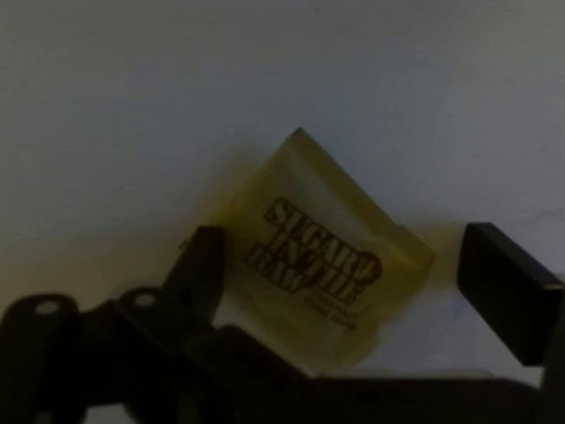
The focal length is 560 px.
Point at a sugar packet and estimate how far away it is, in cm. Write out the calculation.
Position in the image: (326, 258)
Edge pixels: (232, 198), (378, 332)
Size in the image = √((378 - 232)² + (332 - 198)²) = 198 px
Actual size ≈ 5.2 cm
Distance from the camera = focal length · actual size / size in the image = 560 · 5.2 / 198 = 14.7 cm
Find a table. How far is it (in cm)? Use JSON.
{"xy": [50, 82], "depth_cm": 15.1}
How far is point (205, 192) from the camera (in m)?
0.158
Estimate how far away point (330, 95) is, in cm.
15.3
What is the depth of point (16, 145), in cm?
15.5
